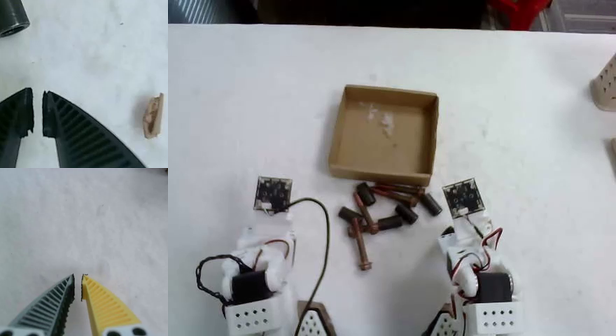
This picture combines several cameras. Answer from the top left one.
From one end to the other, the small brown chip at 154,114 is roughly 2 cm.
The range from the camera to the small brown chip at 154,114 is 14 cm.
